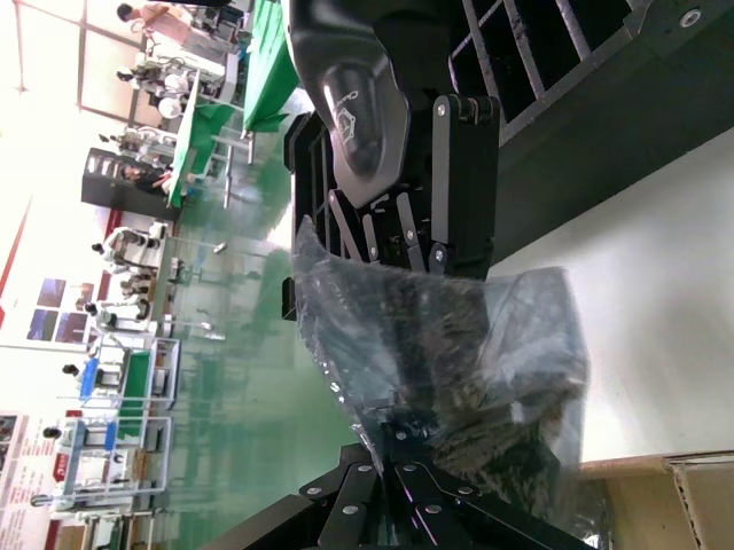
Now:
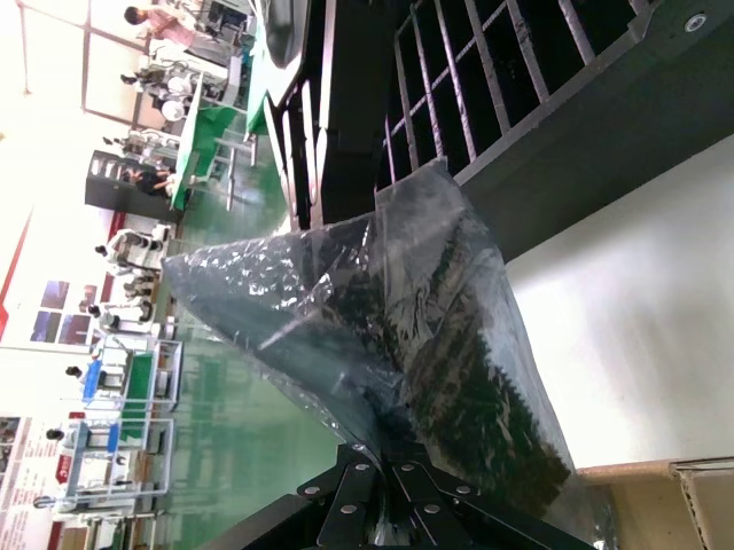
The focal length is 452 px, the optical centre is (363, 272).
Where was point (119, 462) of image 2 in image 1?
[117, 460]
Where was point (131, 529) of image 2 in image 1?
[129, 528]
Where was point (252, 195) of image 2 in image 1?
[250, 192]
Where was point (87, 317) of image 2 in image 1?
[84, 316]
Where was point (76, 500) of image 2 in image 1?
[73, 498]
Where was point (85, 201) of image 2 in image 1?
[81, 198]
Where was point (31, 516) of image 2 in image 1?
[28, 514]
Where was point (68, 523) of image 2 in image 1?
[65, 521]
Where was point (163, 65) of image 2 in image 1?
[159, 62]
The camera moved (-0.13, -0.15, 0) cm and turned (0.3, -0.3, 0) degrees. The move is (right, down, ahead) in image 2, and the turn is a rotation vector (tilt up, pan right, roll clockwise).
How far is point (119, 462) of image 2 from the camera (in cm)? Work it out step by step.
In image 1: (117, 460)
Lens distortion: small
Corrected for the turn = (117, 460) rotated by (-0.3, 0.3, 0) degrees = (120, 462)
Disparity in x = 120 - 119 = 1 px, too small to triangulate
Depth by eye ≈ 625.5 cm
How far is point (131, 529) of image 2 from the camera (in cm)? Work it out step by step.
In image 1: (129, 528)
Lens distortion: small
Corrected for the turn = (129, 528) rotated by (-0.3, 0.3, 0) degrees = (131, 530)
Disparity in y = 530 - 529 = 1 px, too small to triangulate
Depth by eye ≈ 576.6 cm
